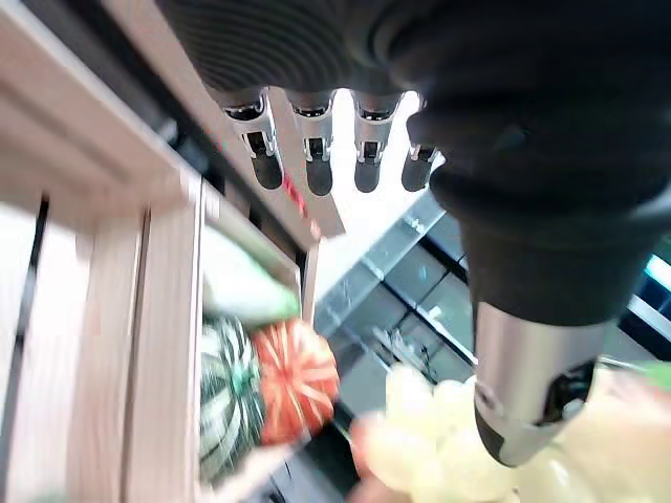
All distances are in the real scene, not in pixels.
Determine the distance from pixel <76, 257> to pixel <80, 410>. Roughly is fine. Spell it out.
Seven inches.
Guess how far pixel <282, 333> is from the lens. Roughly is fine. Spell it out.
Twenty-six inches.
Give me the range from the camera to pixel <488, 320>. Roughly is fine. Spell it out.
Three inches.
Looking at this photo, what's the depth of pixel <80, 410>? Roughly is fine. Spell it out.
Fourteen inches.
Let me know the depth of pixel <76, 257>. Roughly is fine. Spell it out.
Fifteen inches.
Is pixel <102, 282> nearer the camera than pixel <82, 112>, or is it the reverse?
Pixel <82, 112>.
